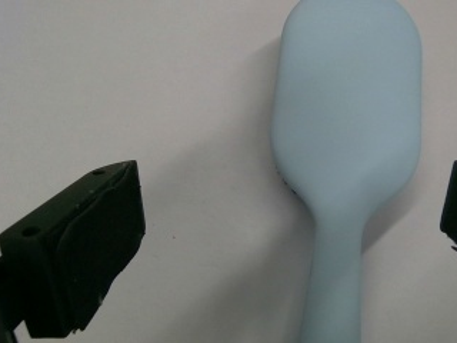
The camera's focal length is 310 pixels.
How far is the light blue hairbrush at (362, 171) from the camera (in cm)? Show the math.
Actual span ≈ 6.1 cm
Edge pixels: (279, 170), (414, 172)
Apparent span = sqrt((414 - 279)^2 + (172 - 170)^2) = 135 px
Depth = focal length * actual span / apparent span = 310 * 6.1 / 135 = 14.0 cm
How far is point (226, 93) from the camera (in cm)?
18.7
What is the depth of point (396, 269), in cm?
15.9
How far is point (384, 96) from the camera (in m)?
0.148
